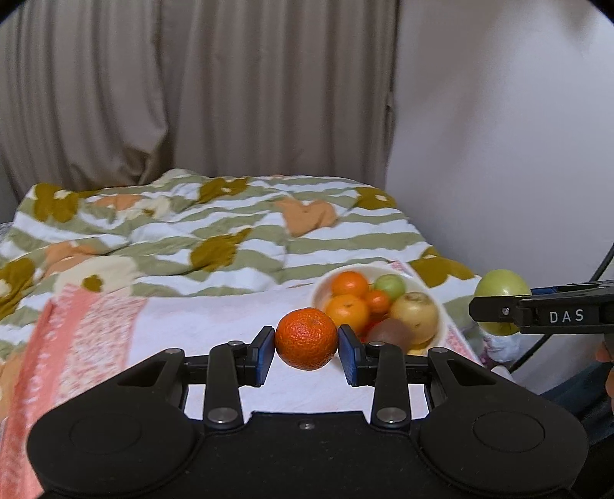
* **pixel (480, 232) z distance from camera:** 33.6 in
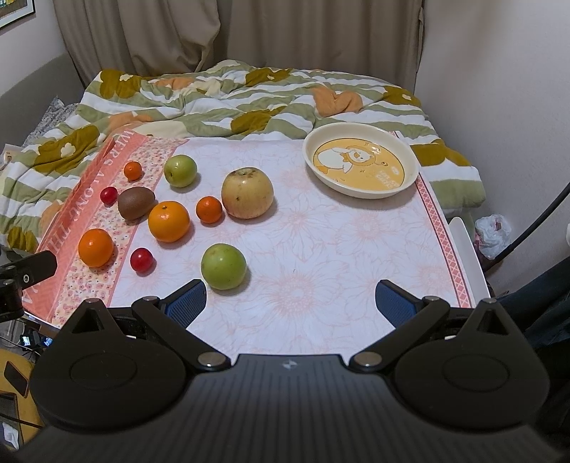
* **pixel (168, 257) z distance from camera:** 13.1 in
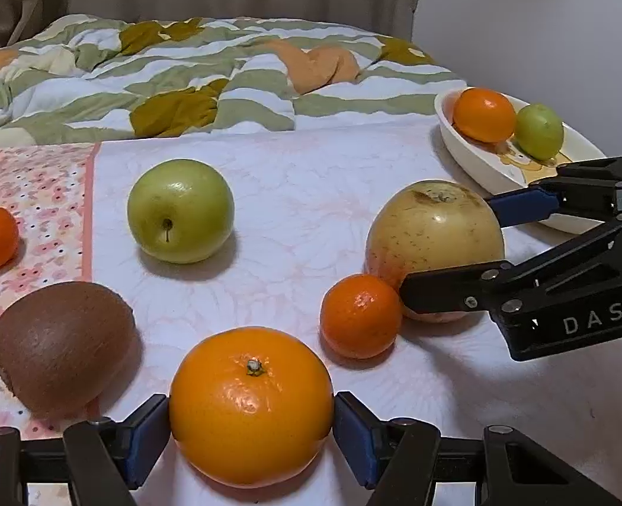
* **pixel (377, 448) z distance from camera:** 4.1 in
